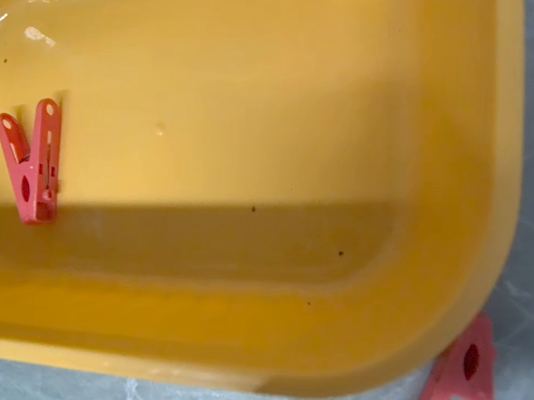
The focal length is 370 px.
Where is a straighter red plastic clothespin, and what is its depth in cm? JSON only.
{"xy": [33, 160], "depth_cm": 17.6}
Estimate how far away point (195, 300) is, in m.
0.154
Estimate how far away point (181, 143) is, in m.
0.169
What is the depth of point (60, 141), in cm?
18.6
